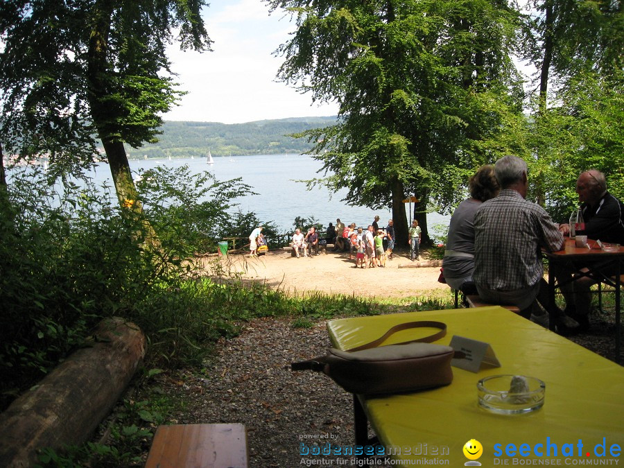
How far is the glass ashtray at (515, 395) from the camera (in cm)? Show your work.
Endpoints: (477, 394), (545, 394)
Real size ≈ 17.6 cm
Apparent size = 545 − 477 = 68 px
Focal length ≈ 550 px
Distance from the camera = focal length × real size / apparent size = 550 × 17.6 / 68 = 142.4 cm
